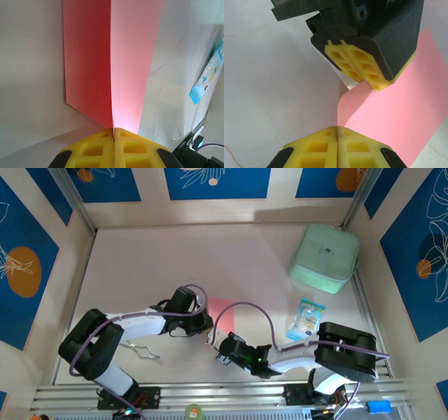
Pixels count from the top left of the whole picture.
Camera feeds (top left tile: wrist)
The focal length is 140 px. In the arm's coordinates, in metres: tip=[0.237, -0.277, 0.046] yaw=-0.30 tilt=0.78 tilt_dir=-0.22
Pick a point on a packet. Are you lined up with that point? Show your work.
Packet: pixel (210, 73)
Where the gripper would land, going straight down: (88, 116)
Error right in the picture ~ 0.320 m
Error up in the picture ~ -0.037 m (measured in the arm's xy plane; from this camera angle, the point appears above the landing spot)
Picture right, in the arm's axes = (cos(yaw), sin(yaw)) = (cos(-0.30), sin(-0.30)) = (0.955, -0.296)
Picture up, in the arm's axes = (-sin(yaw), cos(yaw)) = (0.296, 0.955)
Move = error right * picture right + error up * picture up = 0.320 * (0.955, -0.296) + (-0.037) * (0.296, 0.955) = (0.295, -0.130) m
New position = tip + move = (0.237, -0.277) + (0.295, -0.130) = (0.532, -0.407) m
Distance to move = sqrt(0.295**2 + (-0.130)**2) = 0.322 m
Lined up (within 0.02 m)? 0.322 >= 0.02, so no
